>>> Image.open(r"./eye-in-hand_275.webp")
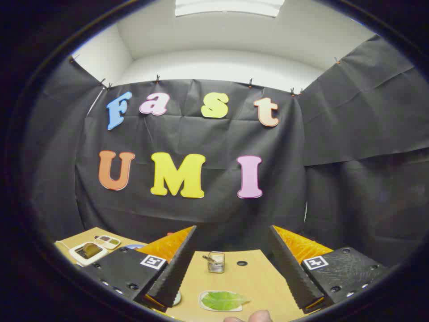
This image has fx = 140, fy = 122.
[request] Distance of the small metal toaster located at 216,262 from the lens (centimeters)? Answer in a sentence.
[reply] The distance between the camera and the small metal toaster located at 216,262 comes out to 48.2 cm.
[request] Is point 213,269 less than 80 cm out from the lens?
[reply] yes
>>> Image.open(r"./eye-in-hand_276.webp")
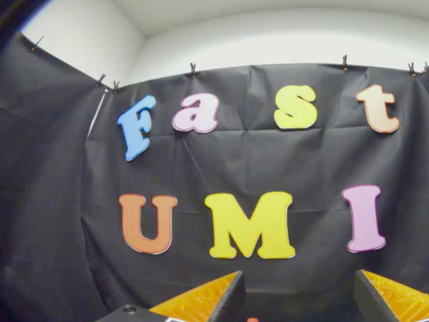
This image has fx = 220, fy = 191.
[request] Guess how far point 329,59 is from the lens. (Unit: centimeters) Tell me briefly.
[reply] Looking through the camera, point 329,59 is about 99.4 cm away.
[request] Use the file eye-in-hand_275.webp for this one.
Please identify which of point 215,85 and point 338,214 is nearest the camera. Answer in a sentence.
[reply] Looking at point 215,85 and point 338,214, the camera sits closer to point 338,214.
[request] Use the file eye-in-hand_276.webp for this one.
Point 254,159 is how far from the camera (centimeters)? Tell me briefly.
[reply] Point 254,159 is at a depth of 93.4 cm.
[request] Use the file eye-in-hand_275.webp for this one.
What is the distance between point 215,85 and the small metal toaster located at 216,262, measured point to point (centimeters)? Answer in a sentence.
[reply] The distance from point 215,85 to the small metal toaster located at 216,262 is 133.5 cm.
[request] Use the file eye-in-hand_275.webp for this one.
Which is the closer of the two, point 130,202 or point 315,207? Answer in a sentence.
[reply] Between point 130,202 and point 315,207, the one closer to the camera is point 315,207.
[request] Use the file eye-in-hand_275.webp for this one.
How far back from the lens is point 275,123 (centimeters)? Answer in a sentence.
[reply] Relative to the camera, point 275,123 sits at a depth of 97.0 cm.
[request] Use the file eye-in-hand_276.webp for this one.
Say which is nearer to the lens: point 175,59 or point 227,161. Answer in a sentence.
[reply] Of point 175,59 and point 227,161, the camera is closer to point 227,161.
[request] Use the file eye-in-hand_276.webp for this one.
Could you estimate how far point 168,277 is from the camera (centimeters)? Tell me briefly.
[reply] The distance between the lens and point 168,277 is 89.2 cm.
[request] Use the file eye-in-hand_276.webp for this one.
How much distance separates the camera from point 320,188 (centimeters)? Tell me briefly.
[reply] From the lens, point 320,188 is about 81.3 cm away.
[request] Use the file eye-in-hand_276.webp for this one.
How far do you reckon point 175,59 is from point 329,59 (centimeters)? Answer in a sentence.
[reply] A straight line from point 175,59 to point 329,59 would be 118.8 cm long.
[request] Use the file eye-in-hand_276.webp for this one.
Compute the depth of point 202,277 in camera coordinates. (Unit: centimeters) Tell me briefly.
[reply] From the lens, point 202,277 is about 85.6 cm away.
